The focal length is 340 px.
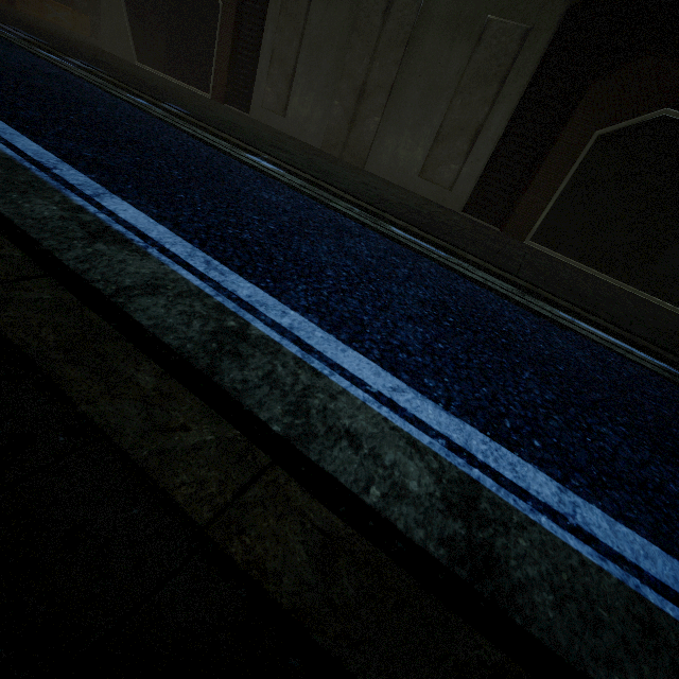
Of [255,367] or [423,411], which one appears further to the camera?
[423,411]

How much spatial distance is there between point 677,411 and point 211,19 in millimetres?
15268

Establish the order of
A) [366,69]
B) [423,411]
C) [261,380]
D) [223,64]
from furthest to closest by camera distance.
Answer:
[223,64] → [366,69] → [423,411] → [261,380]

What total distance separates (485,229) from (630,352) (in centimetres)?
516

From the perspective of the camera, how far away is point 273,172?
5066mm

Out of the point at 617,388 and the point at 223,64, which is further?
the point at 223,64

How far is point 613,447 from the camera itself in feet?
6.26

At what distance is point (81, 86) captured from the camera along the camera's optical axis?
5418mm

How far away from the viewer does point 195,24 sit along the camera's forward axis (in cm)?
1130

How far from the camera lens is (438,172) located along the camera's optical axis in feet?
29.6

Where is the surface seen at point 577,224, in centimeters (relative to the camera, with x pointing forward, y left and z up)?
(801, -562, 272)

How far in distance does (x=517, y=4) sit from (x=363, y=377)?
10.0m

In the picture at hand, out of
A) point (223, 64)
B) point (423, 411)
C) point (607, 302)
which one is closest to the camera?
point (423, 411)

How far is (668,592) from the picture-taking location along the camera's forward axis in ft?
3.96

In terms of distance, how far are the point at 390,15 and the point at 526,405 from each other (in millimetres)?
10590

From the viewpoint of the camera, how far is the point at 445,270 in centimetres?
384

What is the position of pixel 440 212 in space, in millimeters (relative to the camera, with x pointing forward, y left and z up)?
(7750, -2313, 2894)

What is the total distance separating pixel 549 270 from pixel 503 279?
2.39m

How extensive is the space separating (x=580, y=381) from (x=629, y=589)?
5.51 ft

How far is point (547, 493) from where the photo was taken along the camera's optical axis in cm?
141

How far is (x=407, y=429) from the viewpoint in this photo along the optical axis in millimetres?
1439

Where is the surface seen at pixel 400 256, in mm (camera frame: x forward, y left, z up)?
(3670, -659, 900)

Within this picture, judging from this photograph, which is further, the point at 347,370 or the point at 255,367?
the point at 347,370
